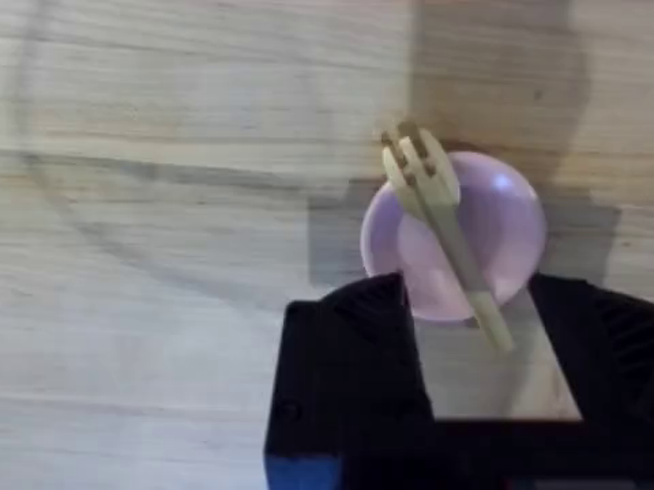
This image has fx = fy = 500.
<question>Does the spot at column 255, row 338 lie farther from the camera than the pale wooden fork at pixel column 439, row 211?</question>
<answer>Yes</answer>
